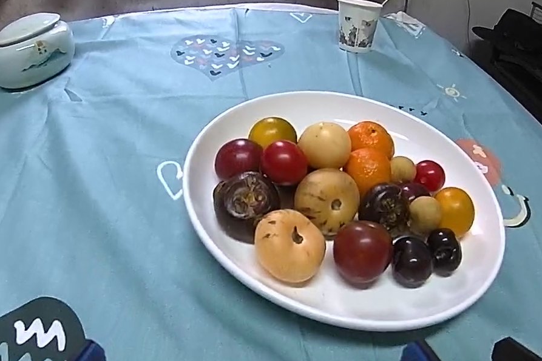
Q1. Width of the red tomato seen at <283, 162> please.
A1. The width of the red tomato seen at <283, 162> is 1.3 inches.

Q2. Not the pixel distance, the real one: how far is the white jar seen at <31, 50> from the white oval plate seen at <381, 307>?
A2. A straight line from the white jar seen at <31, 50> to the white oval plate seen at <381, 307> would be 20.3 inches long.

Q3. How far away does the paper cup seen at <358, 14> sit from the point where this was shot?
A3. From the viewpoint of this photo, the paper cup seen at <358, 14> is 18.8 inches away.

